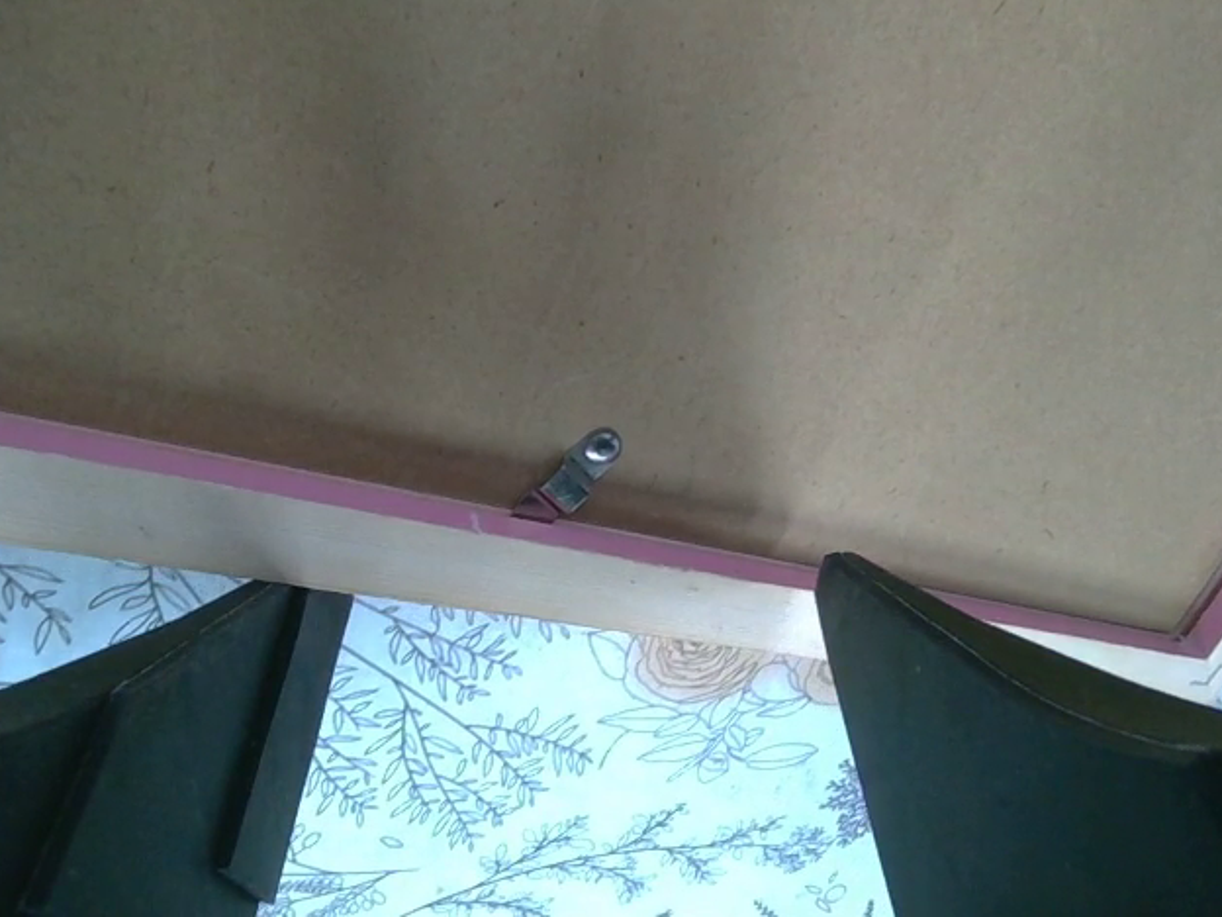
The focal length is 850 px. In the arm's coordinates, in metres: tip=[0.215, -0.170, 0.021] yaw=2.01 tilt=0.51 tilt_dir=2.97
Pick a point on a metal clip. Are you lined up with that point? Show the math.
Metal clip: at (559, 494)
Where the gripper would land: (571, 552)
Gap right in the image ≈ 0.000 m
Gap up in the image ≈ 0.009 m
Image right, in the arm's axes = (cos(yaw), sin(yaw)) = (cos(2.01), sin(2.01)) = (-0.425, 0.905)
Image up, in the arm's axes = (-sin(yaw), cos(yaw)) = (-0.905, -0.425)
Move = gap right × image right + gap up × image up = 0.000 × (-0.425, 0.905) + 0.009 × (-0.905, -0.425) = (-0.008, -0.004) m
New position = tip + move = (0.215, -0.170) + (-0.008, -0.004) = (0.207, -0.174) m
Distance to move = √((-0.008)² + (-0.004)²) = 0.009 m
Lined up (within 0.02 m)? 0.009 < 0.02, so yes
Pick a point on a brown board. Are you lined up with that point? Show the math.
Brown board: at (923, 240)
Where the gripper would land: (571, 552)
Gap right in the image ≈ 0.069 m
Gap up in the image ≈ 0.052 m
Image right, in the arm's axes = (cos(yaw), sin(yaw)) = (cos(2.01), sin(2.01)) = (-0.425, 0.905)
Image up, in the arm's axes = (-sin(yaw), cos(yaw)) = (-0.905, -0.425)
Move = gap right × image right + gap up × image up = 0.069 × (-0.425, 0.905) + 0.052 × (-0.905, -0.425) = (-0.076, 0.040) m
New position = tip + move = (0.215, -0.170) + (-0.076, 0.040) = (0.139, -0.130) m
Distance to move = √((-0.076)² + 0.040²) = 0.086 m
Lined up (within 0.02 m)? 0.086 ≥ 0.02, so no
